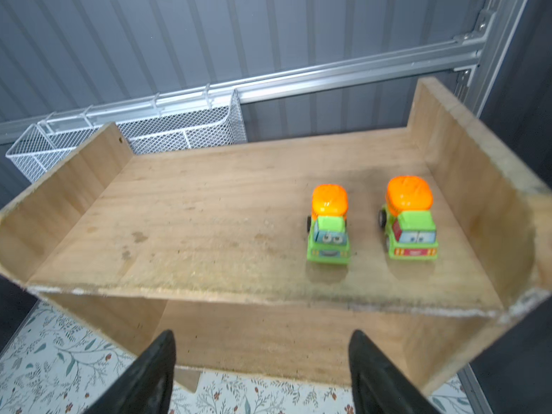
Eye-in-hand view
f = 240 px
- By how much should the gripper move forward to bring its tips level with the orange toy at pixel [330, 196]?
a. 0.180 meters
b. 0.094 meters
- b
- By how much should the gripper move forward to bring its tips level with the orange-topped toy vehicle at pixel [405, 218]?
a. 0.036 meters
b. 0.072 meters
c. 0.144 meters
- b
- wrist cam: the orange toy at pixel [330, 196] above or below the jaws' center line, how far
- 0.016 meters up
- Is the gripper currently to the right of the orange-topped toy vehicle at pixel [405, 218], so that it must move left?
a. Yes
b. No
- b
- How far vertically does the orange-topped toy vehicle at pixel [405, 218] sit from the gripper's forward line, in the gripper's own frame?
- 0.011 meters up
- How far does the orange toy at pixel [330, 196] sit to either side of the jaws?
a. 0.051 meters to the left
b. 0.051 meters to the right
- b
